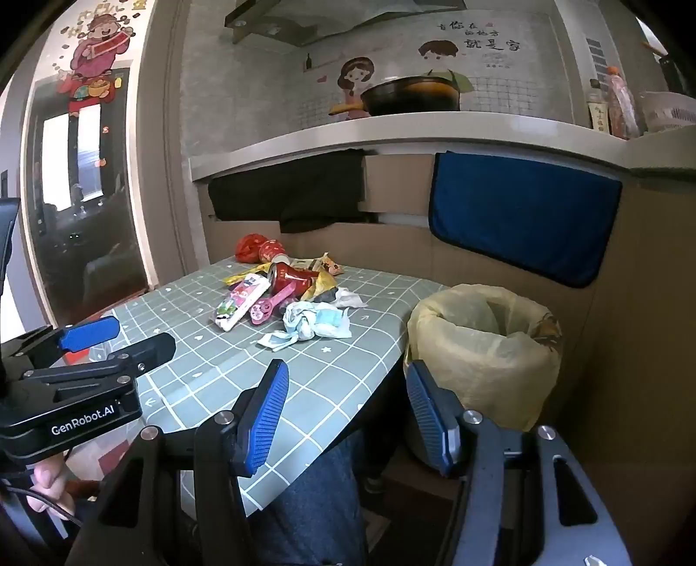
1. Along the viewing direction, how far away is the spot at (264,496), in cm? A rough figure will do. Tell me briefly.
17 centimeters or so.
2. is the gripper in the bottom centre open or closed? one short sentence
The gripper is open.
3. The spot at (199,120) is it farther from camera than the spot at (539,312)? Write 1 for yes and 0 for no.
1
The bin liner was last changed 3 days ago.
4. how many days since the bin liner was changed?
3 days
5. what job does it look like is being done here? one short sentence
It looks like clearing rubbish off the table into the lined bin.
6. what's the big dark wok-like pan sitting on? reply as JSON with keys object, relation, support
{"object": "dark wok-like pan", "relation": "on", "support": "white ledge"}
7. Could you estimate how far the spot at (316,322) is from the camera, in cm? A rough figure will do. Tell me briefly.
Roughly 37 centimeters.
